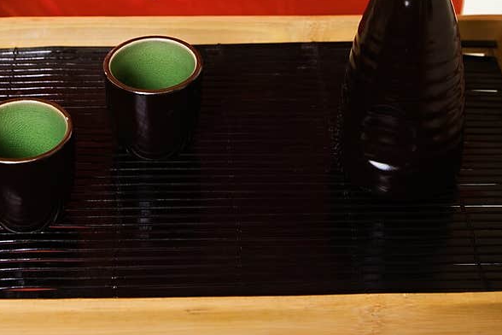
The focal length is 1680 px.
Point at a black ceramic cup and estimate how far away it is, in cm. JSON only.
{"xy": [22, 161], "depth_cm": 74.6}
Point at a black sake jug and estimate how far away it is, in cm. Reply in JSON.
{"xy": [406, 48], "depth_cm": 77.8}
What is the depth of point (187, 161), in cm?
81.6
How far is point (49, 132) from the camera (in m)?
0.80
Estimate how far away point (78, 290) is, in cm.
74.4
